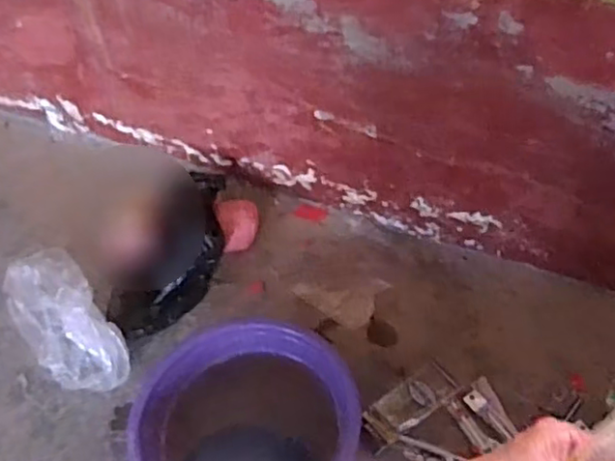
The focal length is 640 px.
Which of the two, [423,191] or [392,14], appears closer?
[392,14]

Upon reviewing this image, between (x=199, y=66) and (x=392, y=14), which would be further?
(x=199, y=66)

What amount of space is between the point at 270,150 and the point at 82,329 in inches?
16.33

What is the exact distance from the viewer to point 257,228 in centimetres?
112.2

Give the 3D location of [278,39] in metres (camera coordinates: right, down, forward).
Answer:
(-0.035, -0.262, 0.921)

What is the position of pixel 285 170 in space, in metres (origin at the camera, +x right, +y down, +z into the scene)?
(-0.032, -0.099, 1.123)

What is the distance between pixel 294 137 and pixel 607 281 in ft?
1.859

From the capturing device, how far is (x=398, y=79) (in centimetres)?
87.8

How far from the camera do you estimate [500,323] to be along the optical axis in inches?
39.31

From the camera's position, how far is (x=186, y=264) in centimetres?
100.8

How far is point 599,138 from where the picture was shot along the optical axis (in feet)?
2.644

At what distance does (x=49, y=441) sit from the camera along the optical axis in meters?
0.940

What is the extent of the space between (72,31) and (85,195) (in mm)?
336

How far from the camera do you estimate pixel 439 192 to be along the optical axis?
1009 millimetres

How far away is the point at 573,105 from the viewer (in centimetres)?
78.7

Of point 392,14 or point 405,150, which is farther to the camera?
point 405,150

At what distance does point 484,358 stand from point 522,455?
1.968ft

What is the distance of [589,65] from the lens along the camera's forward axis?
73.9 centimetres

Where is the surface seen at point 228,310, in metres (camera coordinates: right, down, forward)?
(-0.123, 0.133, 1.043)

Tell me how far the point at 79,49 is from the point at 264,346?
60.0 centimetres

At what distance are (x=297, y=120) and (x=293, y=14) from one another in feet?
0.615
